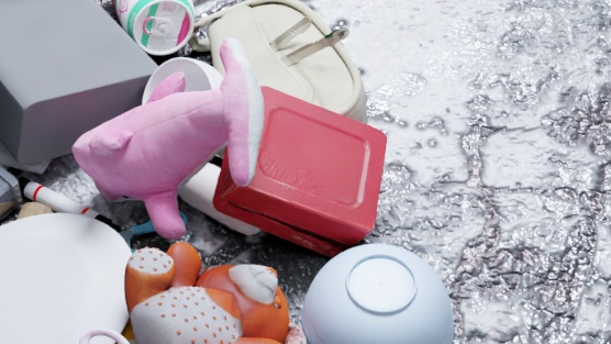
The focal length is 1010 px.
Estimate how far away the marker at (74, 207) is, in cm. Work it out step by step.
Edges: (22, 186), (119, 227)
True span across the line of sight ≈ 11.6 cm
Span in the image = √((119 - 22)² + (227 - 186)²) = 105 px
Distance from the camera = focal length × true span / span in the image = 1010 × 11.6 / 105 = 111.6 cm
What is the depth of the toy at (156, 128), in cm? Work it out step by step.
Edges: (102, 196), (260, 87)
True span across the line of sight ≈ 19.1 cm
Span in the image = √((260 - 102)² + (196 - 87)²) = 192 px
Distance from the camera = focal length × true span / span in the image = 1010 × 19.1 / 192 = 100.5 cm
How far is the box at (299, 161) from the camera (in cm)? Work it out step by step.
Edges: (223, 157), (376, 216)
True span across the line of sight ≈ 16.7 cm
Span in the image = √((376 - 223)² + (216 - 157)²) = 164 px
Distance from the camera = focal length × true span / span in the image = 1010 × 16.7 / 164 = 102.8 cm
